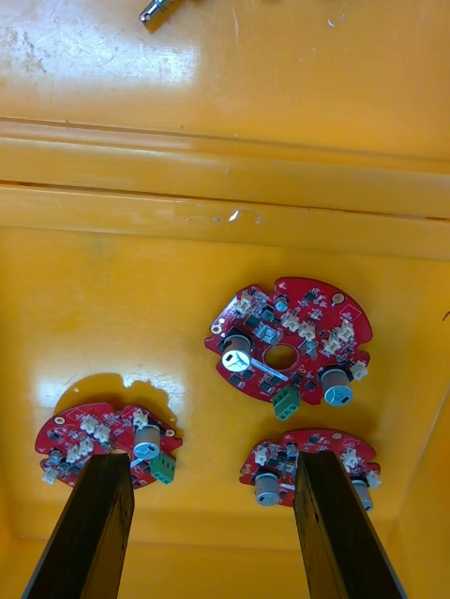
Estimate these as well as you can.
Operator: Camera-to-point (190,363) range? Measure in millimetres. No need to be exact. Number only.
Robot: 229
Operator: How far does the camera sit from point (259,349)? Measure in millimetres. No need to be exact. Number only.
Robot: 217
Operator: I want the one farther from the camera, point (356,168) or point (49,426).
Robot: point (49,426)
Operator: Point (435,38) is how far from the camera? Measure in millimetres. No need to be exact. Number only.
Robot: 165
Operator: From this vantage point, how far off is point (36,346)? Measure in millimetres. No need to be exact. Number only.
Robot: 225
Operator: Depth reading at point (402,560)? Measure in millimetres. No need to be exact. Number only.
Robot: 275
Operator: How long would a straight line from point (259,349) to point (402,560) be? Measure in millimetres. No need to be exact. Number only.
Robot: 213
